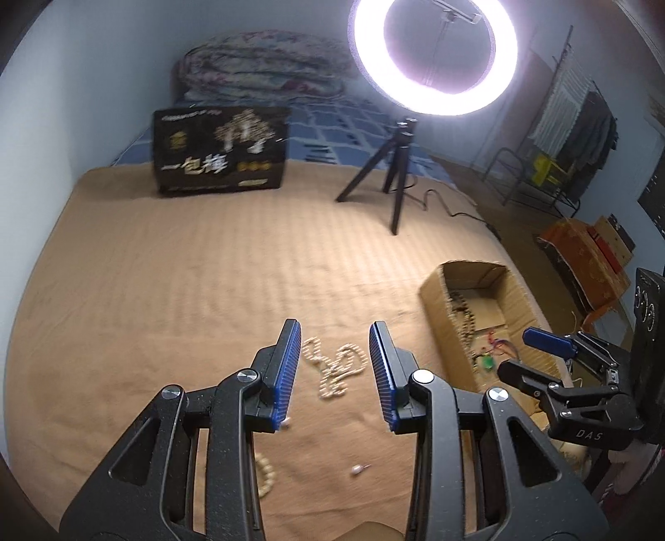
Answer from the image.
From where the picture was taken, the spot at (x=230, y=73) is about 739 millimetres away.
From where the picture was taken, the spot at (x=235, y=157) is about 377 millimetres away.
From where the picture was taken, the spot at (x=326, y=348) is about 274 millimetres away.
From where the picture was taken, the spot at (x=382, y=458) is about 201 millimetres away.
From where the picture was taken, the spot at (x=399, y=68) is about 279 millimetres away.
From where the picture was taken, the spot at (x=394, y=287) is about 357 millimetres away.
